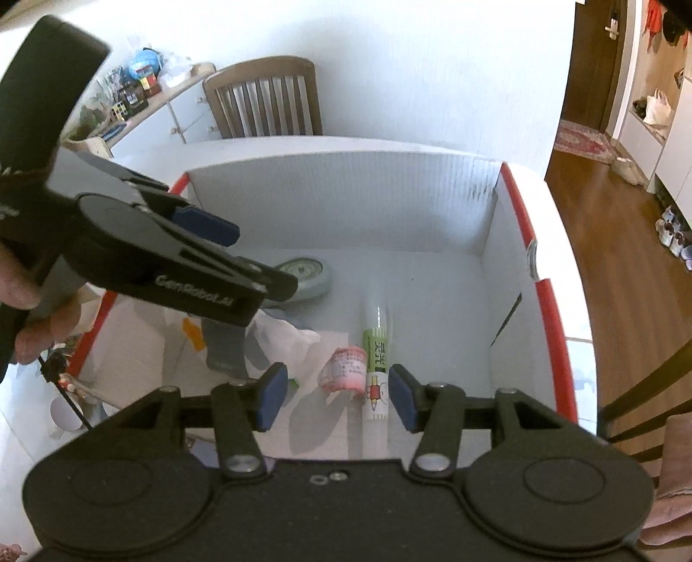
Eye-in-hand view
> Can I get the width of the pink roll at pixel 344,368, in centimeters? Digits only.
2.8
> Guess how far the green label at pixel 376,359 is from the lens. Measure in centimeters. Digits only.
22.4
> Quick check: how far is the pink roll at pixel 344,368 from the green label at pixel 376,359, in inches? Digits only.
1.5
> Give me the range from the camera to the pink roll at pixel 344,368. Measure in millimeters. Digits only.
195
